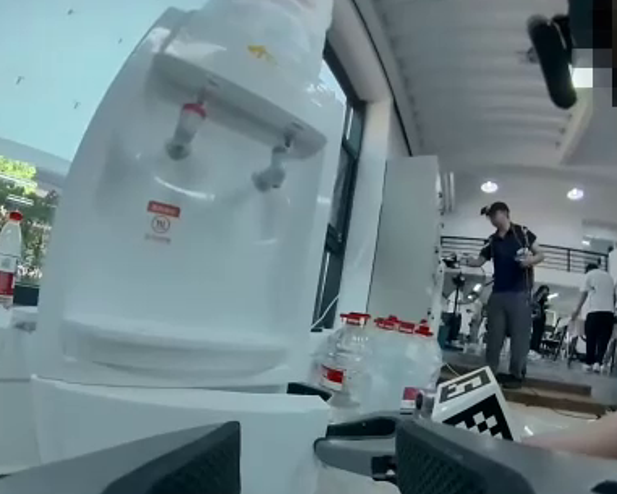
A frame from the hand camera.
Measure the surface at (339, 306) to the dispenser seen at (203, 222), straight line. (in cm) Tell me briefly. ~161.0 cm
Please determine how far apart the surface at (219, 384) and the surface at (227, 308) are. (in cm) Tell me briefly. Estimated: 8.8 cm.
For this image, is the camera closer to the surface at (339, 306) or not, when compared with the dispenser seen at (203, 222)? True or false? False
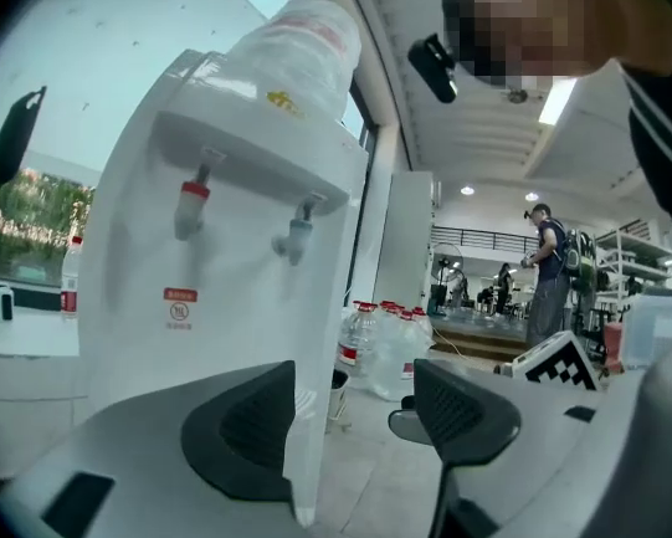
Measure the red tap seen at (190, 200) to the grey tap seen at (297, 232), straight line. (in cm) Tell me briefly. ~10.3 cm
Please determine how far apart the surface at (359, 118) and the surface at (359, 285) are. (in cm) Tell me briefly. Estimated: 184.6 cm.
For this image, is the camera closer to the red tap seen at (190, 200) or not, when compared with the grey tap seen at (297, 232)? True or false? True
